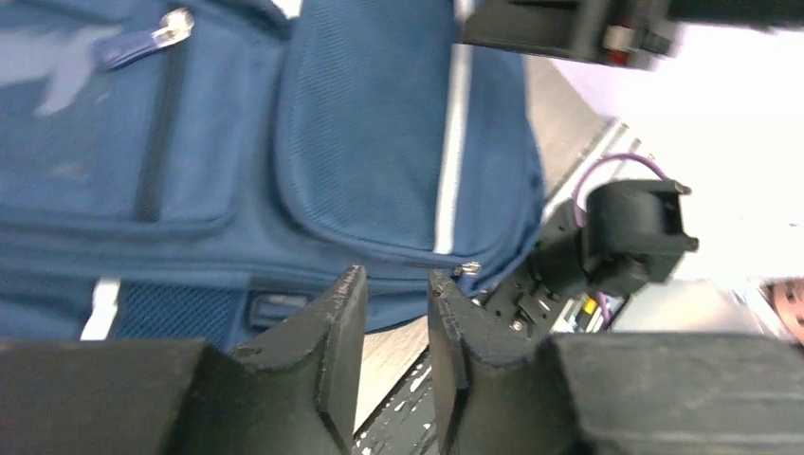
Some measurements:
How far in the gripper's pointing direction does the bag at (379, 124) lie beyond the fingertips?

~0.111m.

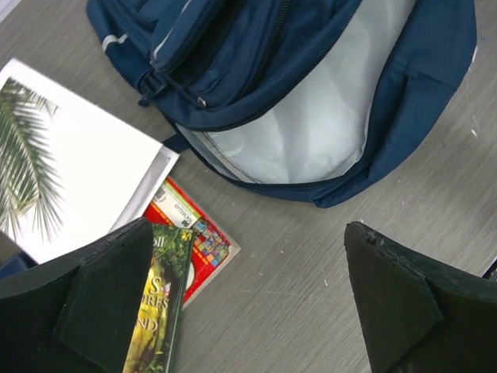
How far in the gripper's pointing direction does the red book at (199, 238) lie beyond the fingertips?

~0.118m.

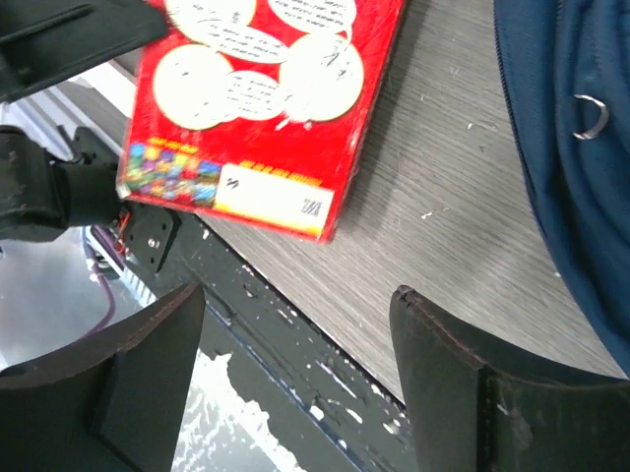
How far in the gripper's pointing direction does the bag at (619, 177) lie beyond the fingertips?

~0.008m.

